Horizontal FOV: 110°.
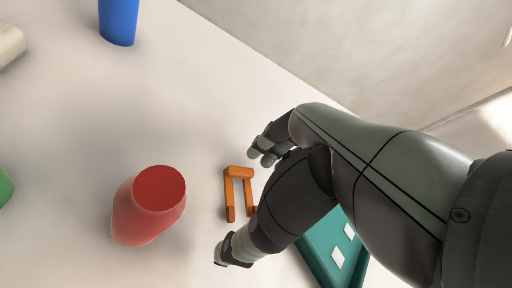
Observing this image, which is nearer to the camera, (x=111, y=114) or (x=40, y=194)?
(x=40, y=194)

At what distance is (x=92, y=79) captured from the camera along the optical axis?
0.20 meters

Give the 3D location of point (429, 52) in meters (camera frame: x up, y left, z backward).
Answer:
(1.289, -2.444, -2.575)

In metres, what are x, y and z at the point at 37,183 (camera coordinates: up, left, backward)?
(-0.031, 0.169, -0.141)

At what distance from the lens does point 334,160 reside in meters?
0.08

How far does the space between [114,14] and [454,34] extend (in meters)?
3.73

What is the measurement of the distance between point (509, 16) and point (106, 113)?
162.51 inches

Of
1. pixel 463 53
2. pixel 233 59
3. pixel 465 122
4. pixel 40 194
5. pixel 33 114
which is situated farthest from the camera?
pixel 465 122

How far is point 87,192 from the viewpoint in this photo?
0.509ft

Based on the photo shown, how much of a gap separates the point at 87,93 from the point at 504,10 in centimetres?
401.2

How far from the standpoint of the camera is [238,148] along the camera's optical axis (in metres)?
0.28

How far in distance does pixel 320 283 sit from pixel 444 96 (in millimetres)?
4602

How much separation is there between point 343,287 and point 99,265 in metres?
0.28

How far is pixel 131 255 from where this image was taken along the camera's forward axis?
15.1 cm

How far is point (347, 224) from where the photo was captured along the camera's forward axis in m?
0.31

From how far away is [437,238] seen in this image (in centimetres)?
5.0

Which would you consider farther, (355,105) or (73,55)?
(355,105)

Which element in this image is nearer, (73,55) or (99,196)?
(99,196)

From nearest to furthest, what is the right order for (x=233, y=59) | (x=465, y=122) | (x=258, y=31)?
(x=233, y=59) → (x=258, y=31) → (x=465, y=122)

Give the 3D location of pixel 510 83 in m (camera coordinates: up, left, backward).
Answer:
(1.022, -4.300, -3.089)

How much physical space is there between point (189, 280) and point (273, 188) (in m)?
0.14

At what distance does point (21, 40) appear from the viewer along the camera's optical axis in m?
0.17

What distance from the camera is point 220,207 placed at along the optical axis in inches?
8.44
